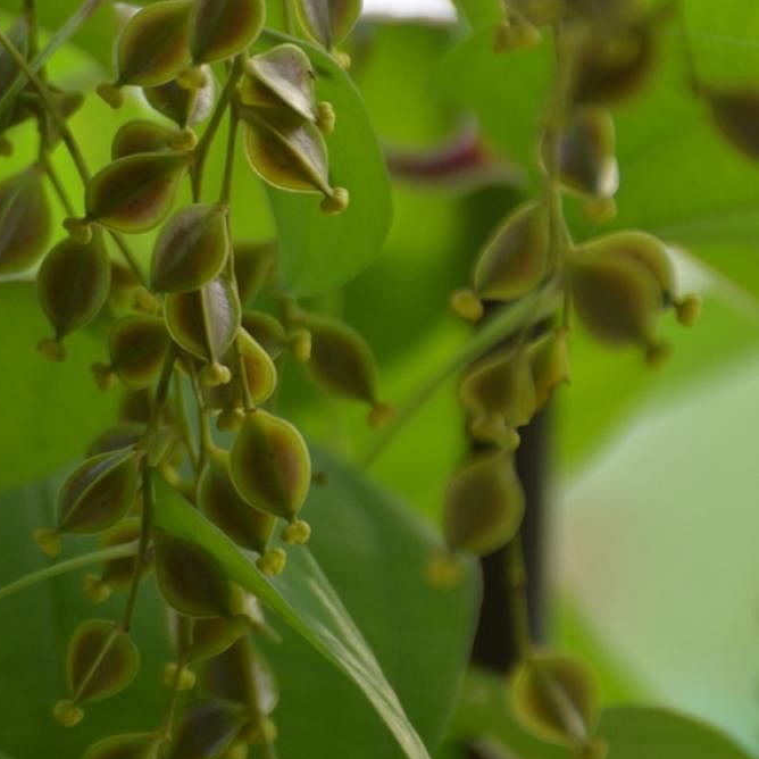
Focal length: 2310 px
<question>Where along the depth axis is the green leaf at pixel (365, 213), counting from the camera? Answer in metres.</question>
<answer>0.357 m</answer>
